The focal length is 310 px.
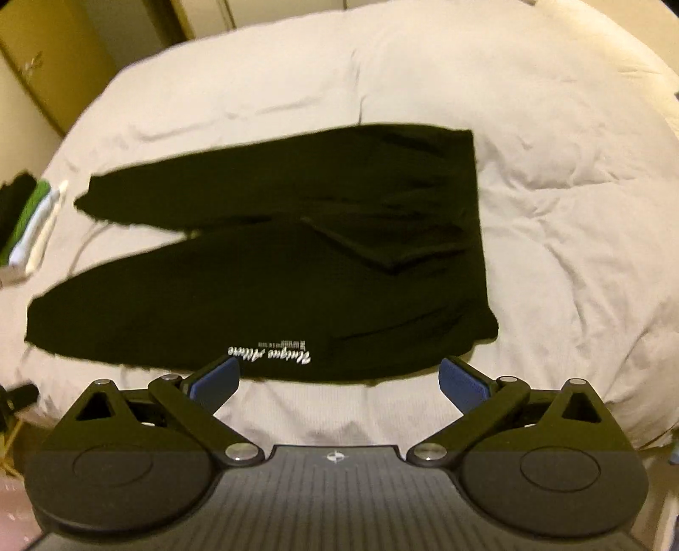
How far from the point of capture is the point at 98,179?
23.34 inches

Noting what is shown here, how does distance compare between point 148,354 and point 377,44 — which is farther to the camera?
point 377,44

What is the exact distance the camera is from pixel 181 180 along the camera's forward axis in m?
0.541

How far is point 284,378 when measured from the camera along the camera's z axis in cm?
36.3

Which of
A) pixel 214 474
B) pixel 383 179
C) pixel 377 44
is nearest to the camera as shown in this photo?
pixel 214 474

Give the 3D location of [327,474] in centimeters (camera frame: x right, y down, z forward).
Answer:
(-0.2, 3.4, 5.2)

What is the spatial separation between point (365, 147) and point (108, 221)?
1.802 feet

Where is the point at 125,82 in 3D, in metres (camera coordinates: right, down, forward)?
(-0.883, -0.884, 0.878)

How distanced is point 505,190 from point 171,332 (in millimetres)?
547

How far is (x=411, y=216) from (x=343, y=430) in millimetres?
292

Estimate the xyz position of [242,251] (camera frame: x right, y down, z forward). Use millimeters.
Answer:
(-134, -59, 434)

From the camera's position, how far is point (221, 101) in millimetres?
655

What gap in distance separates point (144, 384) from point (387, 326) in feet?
1.145

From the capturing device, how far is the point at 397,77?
54.3 centimetres

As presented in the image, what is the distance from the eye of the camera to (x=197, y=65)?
0.783 meters

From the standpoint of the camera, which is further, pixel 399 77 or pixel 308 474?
pixel 399 77

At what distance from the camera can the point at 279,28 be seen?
0.821 meters

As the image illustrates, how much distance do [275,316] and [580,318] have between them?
1.322 ft

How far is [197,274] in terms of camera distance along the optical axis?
0.432 m

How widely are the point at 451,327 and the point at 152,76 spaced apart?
127.8 cm

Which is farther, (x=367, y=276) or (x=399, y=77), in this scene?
(x=399, y=77)

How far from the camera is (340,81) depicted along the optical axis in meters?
0.607

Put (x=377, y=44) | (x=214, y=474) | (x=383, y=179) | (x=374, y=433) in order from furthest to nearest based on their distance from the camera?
(x=377, y=44) > (x=383, y=179) > (x=374, y=433) > (x=214, y=474)
